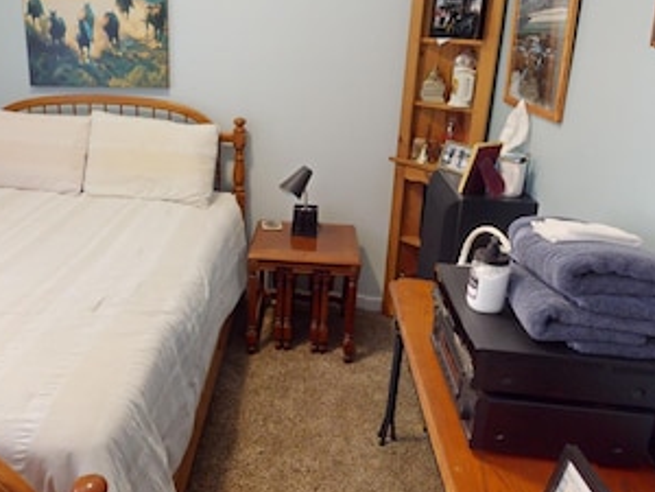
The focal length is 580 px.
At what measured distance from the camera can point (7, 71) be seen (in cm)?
284

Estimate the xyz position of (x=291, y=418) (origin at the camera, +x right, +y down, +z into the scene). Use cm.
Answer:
(-16, 66, 230)

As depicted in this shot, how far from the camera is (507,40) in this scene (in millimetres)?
2424

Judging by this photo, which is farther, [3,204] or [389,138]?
[389,138]

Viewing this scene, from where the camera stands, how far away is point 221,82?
2874 millimetres

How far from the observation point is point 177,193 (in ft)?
8.71

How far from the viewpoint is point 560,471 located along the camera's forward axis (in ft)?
3.50

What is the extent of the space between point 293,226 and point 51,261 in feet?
4.07

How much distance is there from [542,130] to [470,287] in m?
0.93

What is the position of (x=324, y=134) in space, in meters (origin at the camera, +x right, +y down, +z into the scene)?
(-0.04, -0.57, 2.96)

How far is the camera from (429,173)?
2.78 metres

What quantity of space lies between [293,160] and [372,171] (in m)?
0.40

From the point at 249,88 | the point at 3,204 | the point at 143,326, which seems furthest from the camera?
the point at 249,88

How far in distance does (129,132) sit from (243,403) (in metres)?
1.38

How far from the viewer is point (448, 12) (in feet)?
8.43

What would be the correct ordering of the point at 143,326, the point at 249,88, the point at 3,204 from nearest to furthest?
1. the point at 143,326
2. the point at 3,204
3. the point at 249,88

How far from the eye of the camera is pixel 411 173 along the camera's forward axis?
2852 millimetres

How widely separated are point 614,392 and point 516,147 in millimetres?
1141

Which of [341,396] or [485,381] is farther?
[341,396]

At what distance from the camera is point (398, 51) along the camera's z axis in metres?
2.81

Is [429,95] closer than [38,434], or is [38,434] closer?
[38,434]

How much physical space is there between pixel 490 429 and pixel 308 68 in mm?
2102

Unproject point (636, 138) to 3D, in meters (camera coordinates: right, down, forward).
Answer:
(0.65, -0.24, 1.41)
